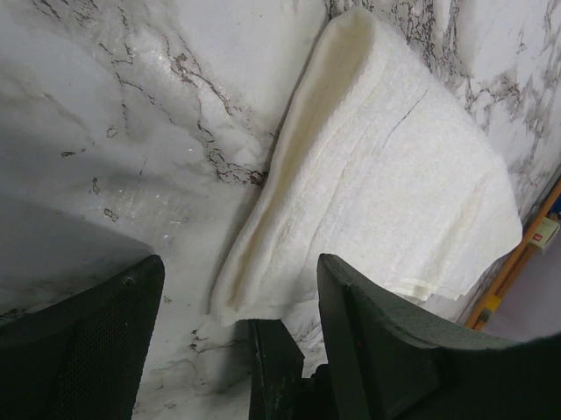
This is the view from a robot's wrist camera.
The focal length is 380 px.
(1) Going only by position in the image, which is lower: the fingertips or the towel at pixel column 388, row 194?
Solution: the fingertips
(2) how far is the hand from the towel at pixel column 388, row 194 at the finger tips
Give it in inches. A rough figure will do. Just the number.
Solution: 5
